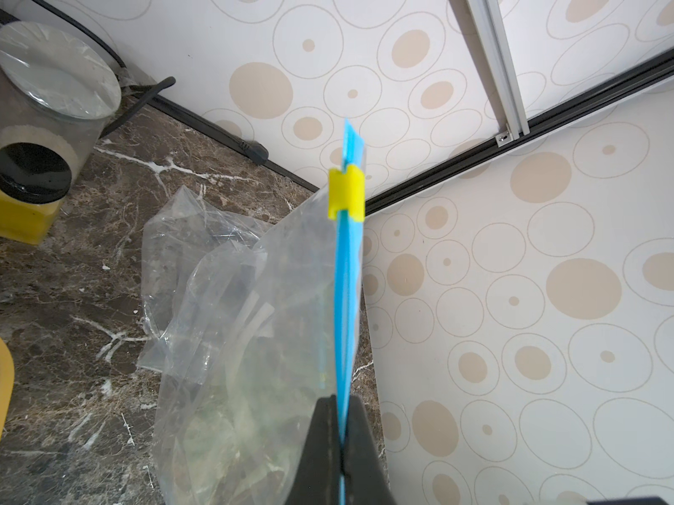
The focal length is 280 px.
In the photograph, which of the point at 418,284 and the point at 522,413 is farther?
the point at 418,284

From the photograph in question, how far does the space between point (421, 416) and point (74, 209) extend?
72.0 cm

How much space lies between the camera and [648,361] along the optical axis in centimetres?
45.6

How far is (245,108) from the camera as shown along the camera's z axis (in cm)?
50.6

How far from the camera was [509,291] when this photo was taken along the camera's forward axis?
1.953 feet

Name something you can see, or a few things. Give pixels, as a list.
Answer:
- zipper bag (250, 350)

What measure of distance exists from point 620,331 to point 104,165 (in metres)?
0.818

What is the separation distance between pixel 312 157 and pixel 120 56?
1.160 feet

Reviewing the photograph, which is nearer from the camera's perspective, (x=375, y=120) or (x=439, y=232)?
(x=375, y=120)

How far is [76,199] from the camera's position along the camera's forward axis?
319mm

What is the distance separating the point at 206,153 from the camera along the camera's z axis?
1.555ft

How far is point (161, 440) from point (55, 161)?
0.284m

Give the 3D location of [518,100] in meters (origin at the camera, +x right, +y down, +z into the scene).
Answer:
(0.333, -0.260, 0.516)

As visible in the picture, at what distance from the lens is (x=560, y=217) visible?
564mm

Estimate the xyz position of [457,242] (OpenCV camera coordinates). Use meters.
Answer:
(0.289, -0.022, 0.680)

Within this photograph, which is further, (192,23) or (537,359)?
(537,359)

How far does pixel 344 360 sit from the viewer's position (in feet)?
0.243

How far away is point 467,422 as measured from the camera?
1.963ft
